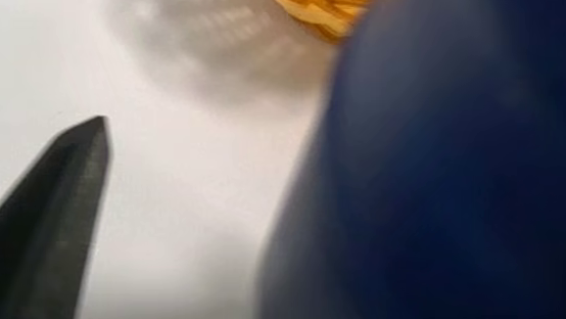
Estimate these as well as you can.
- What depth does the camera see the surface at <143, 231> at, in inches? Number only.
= 7.5
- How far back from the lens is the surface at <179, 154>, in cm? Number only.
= 20.5
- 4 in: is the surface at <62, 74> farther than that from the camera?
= Yes
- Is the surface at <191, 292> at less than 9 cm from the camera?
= No
